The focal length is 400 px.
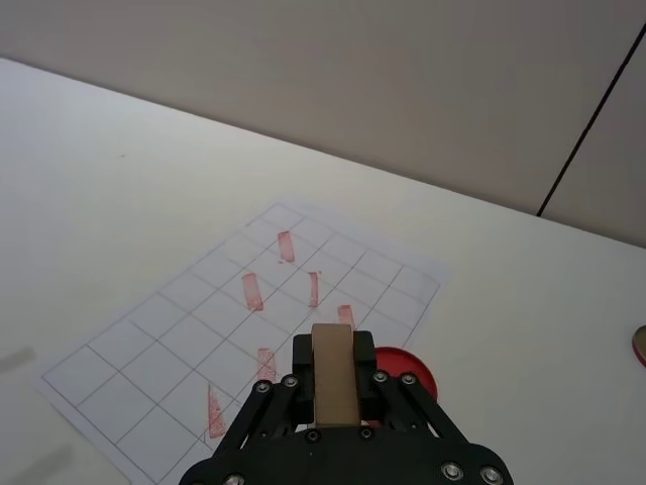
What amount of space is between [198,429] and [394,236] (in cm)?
26.7

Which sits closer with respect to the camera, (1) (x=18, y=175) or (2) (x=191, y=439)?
(2) (x=191, y=439)

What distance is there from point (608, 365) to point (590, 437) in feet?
0.25

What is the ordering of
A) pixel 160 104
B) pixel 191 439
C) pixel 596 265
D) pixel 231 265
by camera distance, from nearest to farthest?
pixel 191 439 → pixel 231 265 → pixel 596 265 → pixel 160 104

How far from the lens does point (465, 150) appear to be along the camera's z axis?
18.79 inches

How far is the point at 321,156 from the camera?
21.30 inches

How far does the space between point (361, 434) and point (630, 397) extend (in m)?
0.33

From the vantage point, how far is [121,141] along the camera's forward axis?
516 mm

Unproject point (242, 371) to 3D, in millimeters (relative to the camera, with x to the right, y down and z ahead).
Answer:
(-63, 98, 304)

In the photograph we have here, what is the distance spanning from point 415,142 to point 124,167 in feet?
1.17

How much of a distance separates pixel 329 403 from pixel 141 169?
16.79 inches

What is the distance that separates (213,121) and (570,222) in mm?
498

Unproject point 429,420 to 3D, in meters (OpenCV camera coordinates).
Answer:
(0.034, 0.058, 0.128)

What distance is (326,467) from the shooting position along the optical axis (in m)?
0.10

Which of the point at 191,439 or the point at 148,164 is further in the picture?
the point at 148,164

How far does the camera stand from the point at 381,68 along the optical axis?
0.46 m

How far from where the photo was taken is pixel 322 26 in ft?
1.51

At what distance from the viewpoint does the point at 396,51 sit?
0.45m

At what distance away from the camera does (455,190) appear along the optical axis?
510 millimetres

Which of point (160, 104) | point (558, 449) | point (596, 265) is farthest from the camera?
point (160, 104)

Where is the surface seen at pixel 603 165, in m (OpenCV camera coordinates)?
(0.306, -0.086, 0.433)

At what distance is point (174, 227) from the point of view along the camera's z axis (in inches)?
16.14

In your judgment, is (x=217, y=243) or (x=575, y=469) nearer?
(x=575, y=469)
